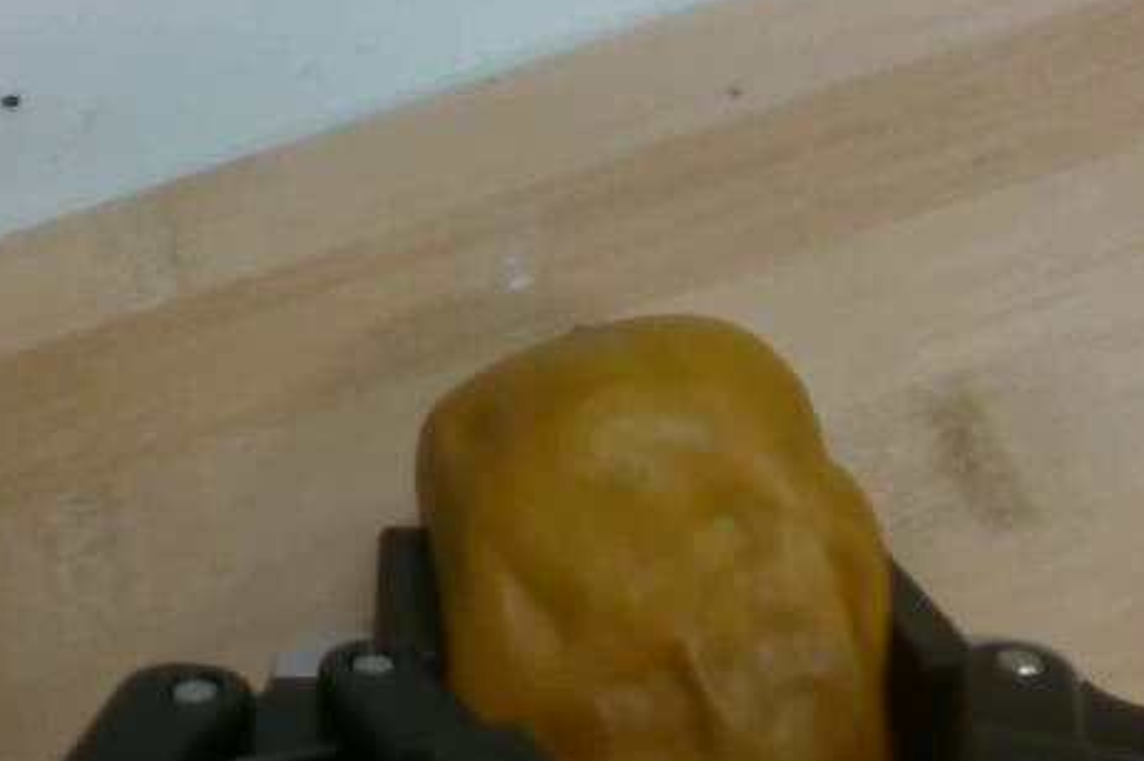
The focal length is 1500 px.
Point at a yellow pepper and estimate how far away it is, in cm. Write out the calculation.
Location: (665, 568)
Opposite edges: (441, 592), (886, 567)
Size in pixels = sqrt((886 - 441)^2 + (592 - 567)^2) = 446 px
Real size ≈ 4.5 cm
Distance = focal length * real size / size in pixels = 1500 * 4.5 / 446 = 15.1 cm
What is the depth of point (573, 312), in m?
0.23
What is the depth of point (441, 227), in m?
0.24
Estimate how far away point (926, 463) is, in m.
0.22
